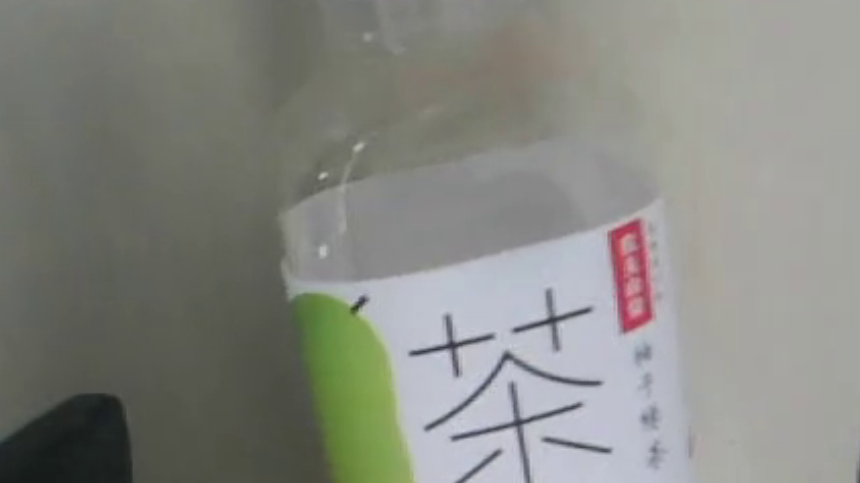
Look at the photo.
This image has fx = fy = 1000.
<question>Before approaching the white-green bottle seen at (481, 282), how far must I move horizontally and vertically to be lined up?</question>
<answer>left 0.1 centimetres, up 1.0 centimetres</answer>
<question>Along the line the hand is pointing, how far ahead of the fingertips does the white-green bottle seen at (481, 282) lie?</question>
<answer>~2.7 centimetres</answer>
